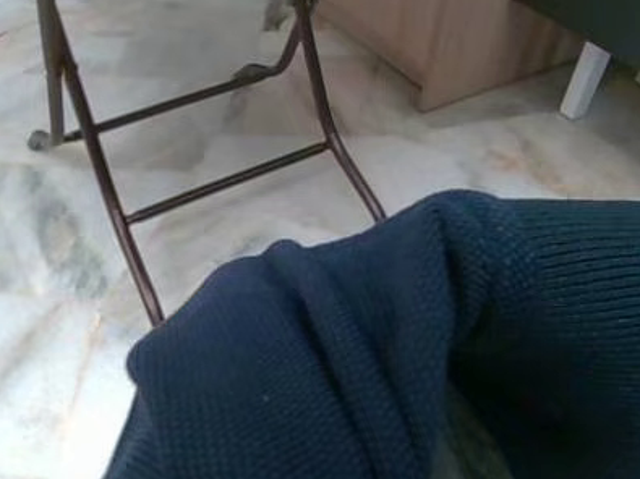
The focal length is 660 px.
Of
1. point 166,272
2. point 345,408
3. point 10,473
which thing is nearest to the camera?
point 345,408

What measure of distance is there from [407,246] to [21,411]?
2.939 feet

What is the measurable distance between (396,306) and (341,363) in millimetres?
10

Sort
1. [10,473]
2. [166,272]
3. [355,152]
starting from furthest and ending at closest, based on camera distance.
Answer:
[355,152]
[166,272]
[10,473]

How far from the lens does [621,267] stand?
79 millimetres

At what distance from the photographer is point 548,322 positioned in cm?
7.4

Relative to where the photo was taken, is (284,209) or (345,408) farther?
(284,209)

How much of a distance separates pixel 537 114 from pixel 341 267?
4.607ft

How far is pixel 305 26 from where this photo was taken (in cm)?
97.8

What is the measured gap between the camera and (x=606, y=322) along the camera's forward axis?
0.08 meters

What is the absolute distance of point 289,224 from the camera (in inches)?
43.90

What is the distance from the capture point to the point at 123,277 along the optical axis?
99.9cm

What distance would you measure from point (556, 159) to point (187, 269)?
733mm

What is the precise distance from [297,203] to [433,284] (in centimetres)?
108.5

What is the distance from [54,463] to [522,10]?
1154 millimetres

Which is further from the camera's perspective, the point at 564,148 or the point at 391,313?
the point at 564,148

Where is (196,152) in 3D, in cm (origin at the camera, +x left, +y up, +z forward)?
(22.9, 16.1, 121.2)

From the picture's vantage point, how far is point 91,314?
3.108 ft

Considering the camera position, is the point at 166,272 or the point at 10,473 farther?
the point at 166,272

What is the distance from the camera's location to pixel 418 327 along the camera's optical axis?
0.222 ft

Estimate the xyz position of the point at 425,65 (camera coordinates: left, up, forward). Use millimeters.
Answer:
(-205, 340, 1314)

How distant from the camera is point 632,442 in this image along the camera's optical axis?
0.280 ft

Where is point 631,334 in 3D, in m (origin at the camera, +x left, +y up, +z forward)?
(-0.035, -0.011, 0.078)
